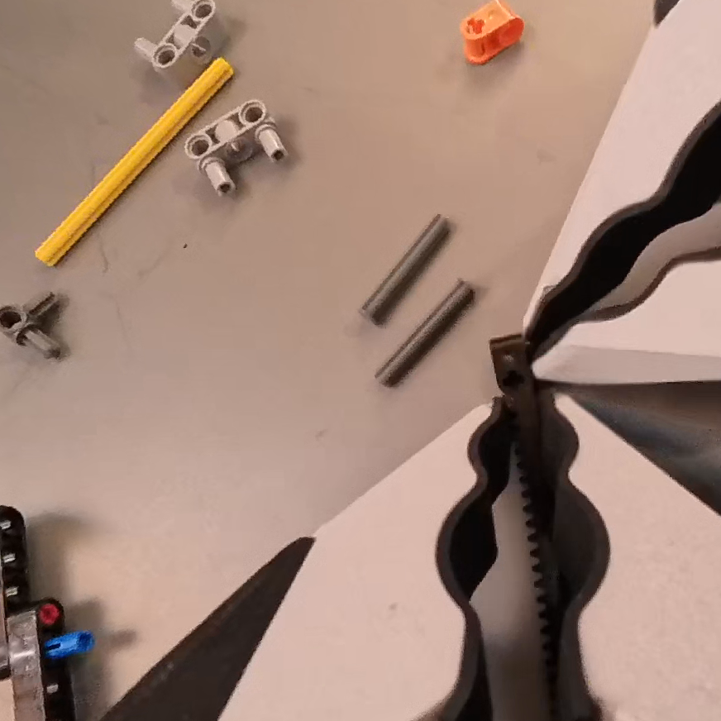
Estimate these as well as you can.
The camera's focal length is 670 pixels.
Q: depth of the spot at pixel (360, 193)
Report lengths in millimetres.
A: around 186 millimetres
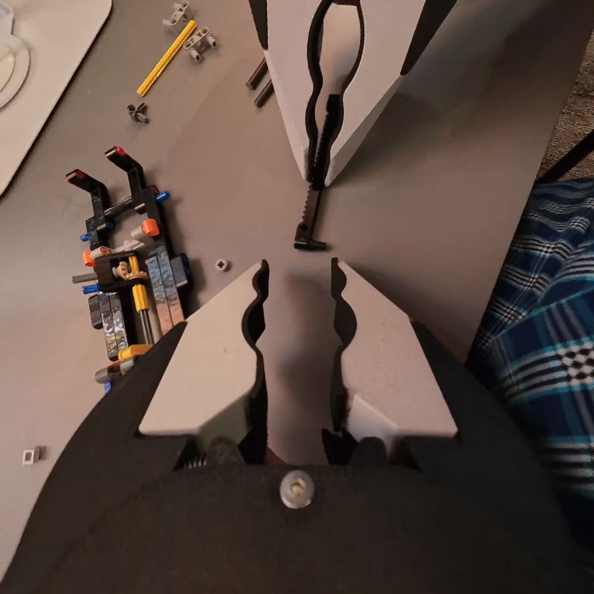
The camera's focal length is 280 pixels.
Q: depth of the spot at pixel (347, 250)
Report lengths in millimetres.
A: around 163 millimetres
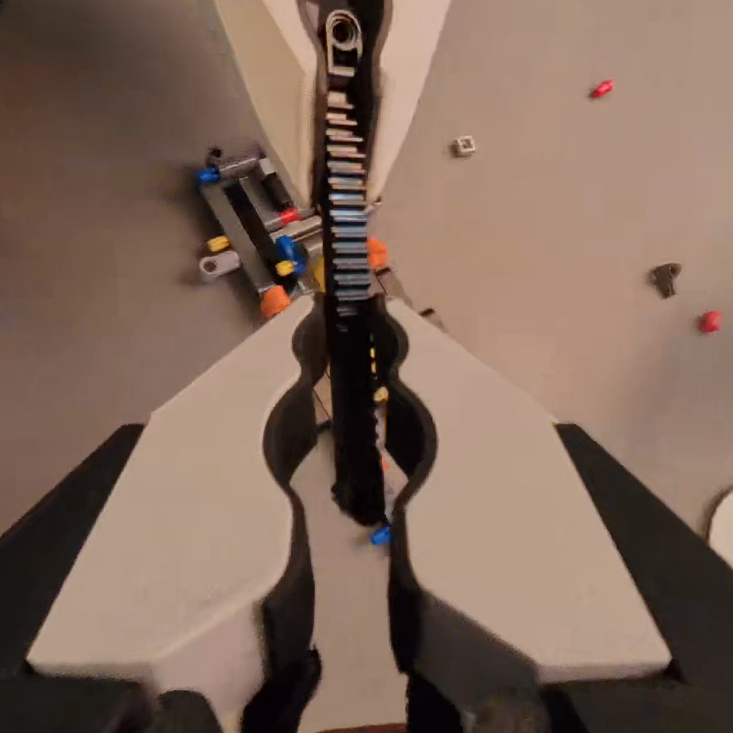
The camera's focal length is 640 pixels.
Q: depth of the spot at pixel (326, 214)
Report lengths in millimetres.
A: around 133 millimetres
